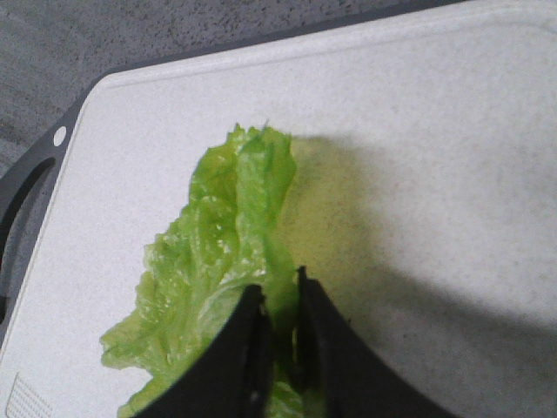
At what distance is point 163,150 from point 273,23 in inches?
3.40

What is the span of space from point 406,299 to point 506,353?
28mm

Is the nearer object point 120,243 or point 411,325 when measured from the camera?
point 411,325

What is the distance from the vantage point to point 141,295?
15.1 cm

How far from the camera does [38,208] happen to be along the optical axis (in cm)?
30.7

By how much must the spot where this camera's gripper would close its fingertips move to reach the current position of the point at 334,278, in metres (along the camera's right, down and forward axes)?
(0.017, -0.005, 0.027)

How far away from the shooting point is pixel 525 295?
110 mm

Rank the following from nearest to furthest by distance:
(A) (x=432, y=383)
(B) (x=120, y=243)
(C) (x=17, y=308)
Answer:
1. (A) (x=432, y=383)
2. (B) (x=120, y=243)
3. (C) (x=17, y=308)

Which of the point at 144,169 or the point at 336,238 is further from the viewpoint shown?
the point at 144,169

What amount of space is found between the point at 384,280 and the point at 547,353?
0.147ft

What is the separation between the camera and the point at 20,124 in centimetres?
38.1

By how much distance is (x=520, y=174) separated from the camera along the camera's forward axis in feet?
0.390

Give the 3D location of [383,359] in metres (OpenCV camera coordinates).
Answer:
(0.031, 0.047, 0.126)

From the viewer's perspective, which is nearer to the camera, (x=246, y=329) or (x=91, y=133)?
(x=246, y=329)

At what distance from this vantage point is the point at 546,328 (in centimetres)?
10.6

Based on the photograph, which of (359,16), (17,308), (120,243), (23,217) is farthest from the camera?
(23,217)

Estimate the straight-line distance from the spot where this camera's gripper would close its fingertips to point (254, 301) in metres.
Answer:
0.020

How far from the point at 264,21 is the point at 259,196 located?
128mm

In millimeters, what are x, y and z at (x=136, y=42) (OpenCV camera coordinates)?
(-96, -107, 296)

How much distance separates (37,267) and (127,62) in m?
0.147

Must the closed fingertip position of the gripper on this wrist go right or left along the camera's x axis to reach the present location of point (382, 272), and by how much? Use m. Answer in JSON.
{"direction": "right", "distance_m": 0.030}

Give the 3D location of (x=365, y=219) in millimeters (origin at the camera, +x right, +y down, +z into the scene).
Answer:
(30, 7, 143)

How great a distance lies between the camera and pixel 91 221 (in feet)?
0.821

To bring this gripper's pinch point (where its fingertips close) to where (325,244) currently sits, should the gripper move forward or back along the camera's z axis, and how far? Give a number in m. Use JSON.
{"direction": "forward", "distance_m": 0.033}

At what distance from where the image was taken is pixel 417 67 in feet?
0.491

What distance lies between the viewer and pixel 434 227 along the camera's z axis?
12.9cm
